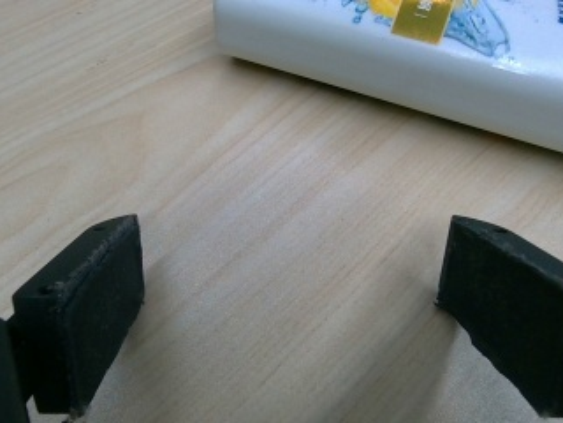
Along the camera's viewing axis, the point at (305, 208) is 5 in out.
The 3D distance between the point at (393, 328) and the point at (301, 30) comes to 4 in.
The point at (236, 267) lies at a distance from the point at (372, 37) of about 3 in.
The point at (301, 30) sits 5 in from the camera.
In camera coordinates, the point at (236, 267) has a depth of 4 in.
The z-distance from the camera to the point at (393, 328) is 4 in.
